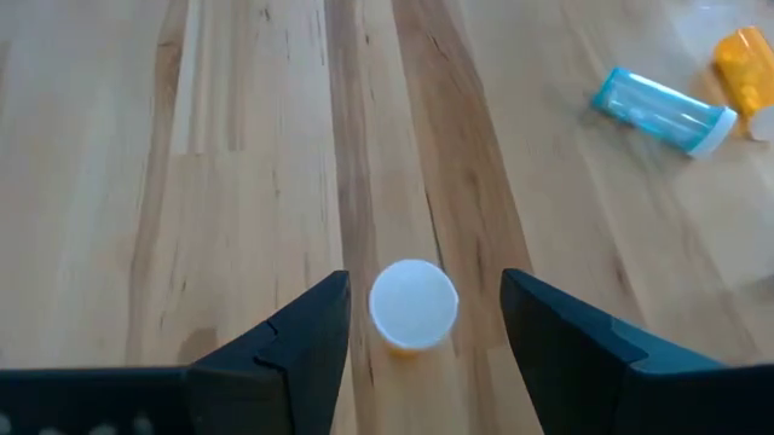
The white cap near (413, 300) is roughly 26 mm across.
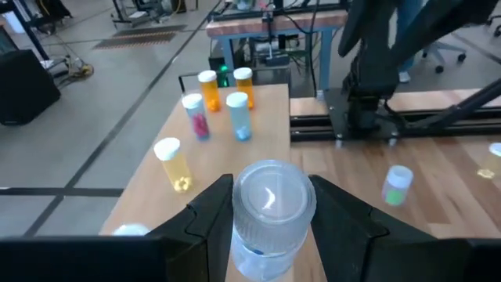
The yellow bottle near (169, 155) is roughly 23 mm across.
